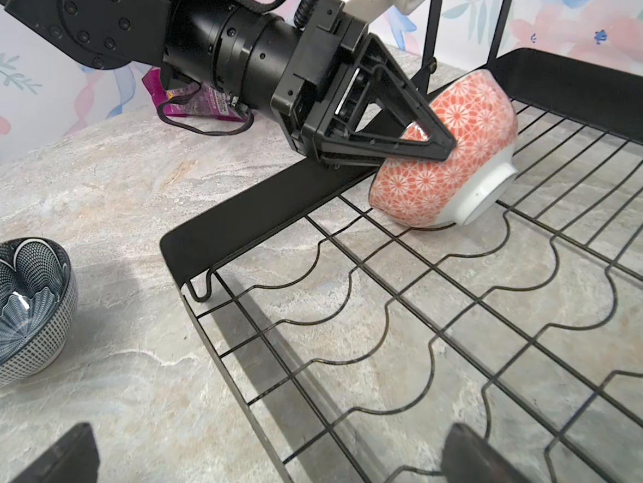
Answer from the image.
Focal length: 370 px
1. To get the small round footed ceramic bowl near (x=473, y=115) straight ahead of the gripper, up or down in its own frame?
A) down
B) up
B)
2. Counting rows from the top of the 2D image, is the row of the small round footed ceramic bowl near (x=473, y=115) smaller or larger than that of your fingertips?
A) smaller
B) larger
A)
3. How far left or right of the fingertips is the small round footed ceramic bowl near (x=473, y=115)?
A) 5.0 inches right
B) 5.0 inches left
A)
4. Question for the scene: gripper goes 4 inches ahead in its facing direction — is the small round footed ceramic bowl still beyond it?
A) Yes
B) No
A)
